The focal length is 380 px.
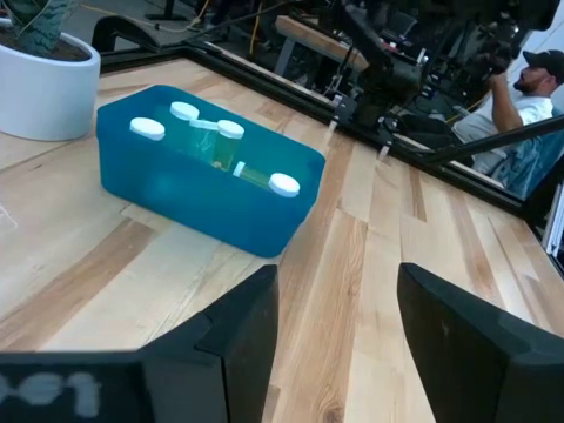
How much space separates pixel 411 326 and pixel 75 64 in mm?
358

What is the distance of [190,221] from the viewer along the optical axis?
338 millimetres

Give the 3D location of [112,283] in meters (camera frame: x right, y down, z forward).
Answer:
(-0.115, 0.049, 0.266)

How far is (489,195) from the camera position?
0.71m

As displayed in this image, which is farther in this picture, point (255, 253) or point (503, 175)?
point (503, 175)

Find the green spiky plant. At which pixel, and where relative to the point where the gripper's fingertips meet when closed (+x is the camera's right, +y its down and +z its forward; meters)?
(39, 21), offset (-0.217, -0.176, 0.218)

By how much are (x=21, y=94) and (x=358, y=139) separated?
53.5cm

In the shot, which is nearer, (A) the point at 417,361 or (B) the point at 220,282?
(A) the point at 417,361

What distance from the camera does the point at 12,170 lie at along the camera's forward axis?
31.9 centimetres

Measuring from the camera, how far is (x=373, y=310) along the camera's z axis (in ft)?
1.11

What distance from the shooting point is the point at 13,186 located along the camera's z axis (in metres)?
0.31

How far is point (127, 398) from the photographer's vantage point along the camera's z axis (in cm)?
3.7

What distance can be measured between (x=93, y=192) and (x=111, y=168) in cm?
2.9

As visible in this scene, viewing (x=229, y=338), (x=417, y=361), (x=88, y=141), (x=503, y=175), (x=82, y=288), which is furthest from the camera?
(x=503, y=175)

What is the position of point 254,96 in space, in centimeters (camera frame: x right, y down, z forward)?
(-5.0, -21.2, 71.2)

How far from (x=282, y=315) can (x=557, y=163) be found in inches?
25.68

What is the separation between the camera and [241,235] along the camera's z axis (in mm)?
333

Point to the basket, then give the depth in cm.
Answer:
(200, 193), 31.7 cm

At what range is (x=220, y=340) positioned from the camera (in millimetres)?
65
